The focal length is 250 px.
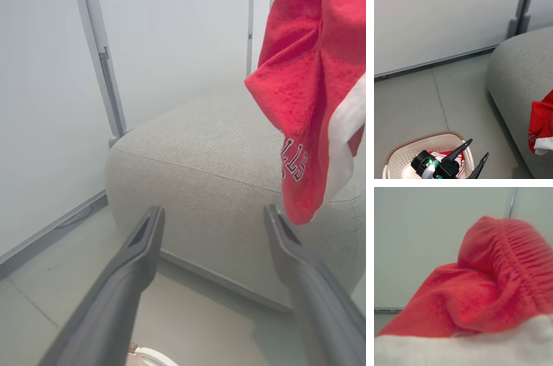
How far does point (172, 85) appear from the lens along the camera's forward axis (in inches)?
42.23

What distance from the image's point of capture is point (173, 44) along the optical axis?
1003 millimetres

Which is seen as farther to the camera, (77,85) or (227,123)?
(77,85)

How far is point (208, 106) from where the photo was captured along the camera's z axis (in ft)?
2.018

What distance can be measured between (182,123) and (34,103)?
15.20 inches

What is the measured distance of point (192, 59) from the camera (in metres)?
1.136

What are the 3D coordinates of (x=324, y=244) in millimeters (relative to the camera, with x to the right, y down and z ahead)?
(200, 89, 335)

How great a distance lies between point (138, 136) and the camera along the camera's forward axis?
21.87 inches

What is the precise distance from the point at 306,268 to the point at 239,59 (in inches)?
67.29

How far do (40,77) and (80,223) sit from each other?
1.486 feet

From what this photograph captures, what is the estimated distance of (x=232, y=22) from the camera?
1348mm

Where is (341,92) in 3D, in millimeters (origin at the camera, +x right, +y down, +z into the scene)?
(99, -57, 143)

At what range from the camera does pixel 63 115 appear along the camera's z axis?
2.381ft

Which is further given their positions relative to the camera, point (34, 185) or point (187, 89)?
point (187, 89)

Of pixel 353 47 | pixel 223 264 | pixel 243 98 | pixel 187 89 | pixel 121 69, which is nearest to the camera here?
pixel 353 47

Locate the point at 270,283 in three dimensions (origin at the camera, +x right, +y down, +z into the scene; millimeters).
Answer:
(151, 175, 421)

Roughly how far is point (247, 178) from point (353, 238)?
0.574ft

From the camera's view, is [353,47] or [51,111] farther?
[51,111]

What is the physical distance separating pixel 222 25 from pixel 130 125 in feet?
2.647

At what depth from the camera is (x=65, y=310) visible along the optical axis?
2.008ft

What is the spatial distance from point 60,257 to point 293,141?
2.473 ft

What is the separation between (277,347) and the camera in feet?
1.555

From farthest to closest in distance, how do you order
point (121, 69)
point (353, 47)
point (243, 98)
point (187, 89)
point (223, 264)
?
point (187, 89)
point (121, 69)
point (243, 98)
point (223, 264)
point (353, 47)
